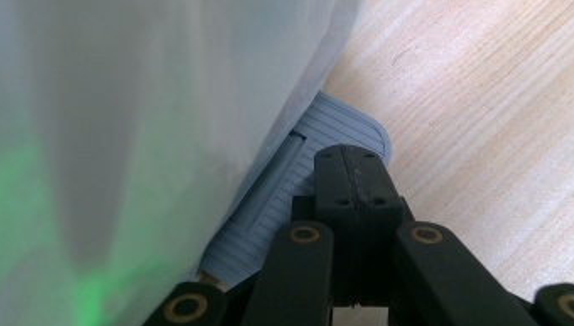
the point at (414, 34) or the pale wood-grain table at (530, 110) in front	the pale wood-grain table at (530, 110)
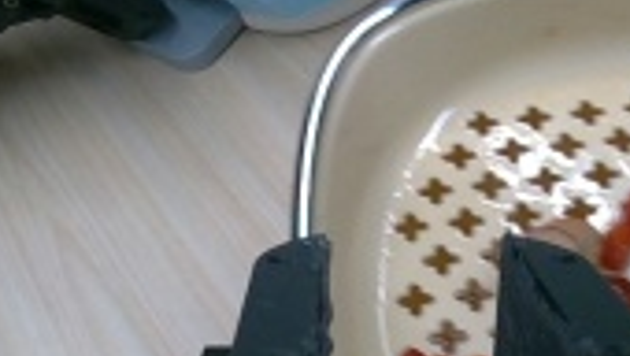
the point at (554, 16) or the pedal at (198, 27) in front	the point at (554, 16)
